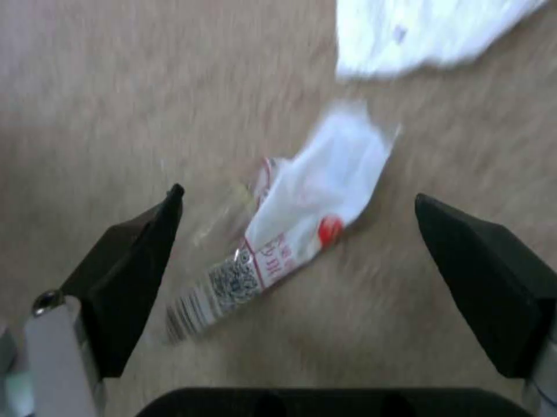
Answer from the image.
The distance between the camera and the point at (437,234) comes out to four inches.
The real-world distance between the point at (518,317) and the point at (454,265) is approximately one inch.
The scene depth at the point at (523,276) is three inches.
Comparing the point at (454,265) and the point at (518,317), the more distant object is the point at (454,265).
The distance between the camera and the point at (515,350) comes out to three inches.
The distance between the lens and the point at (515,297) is three inches.
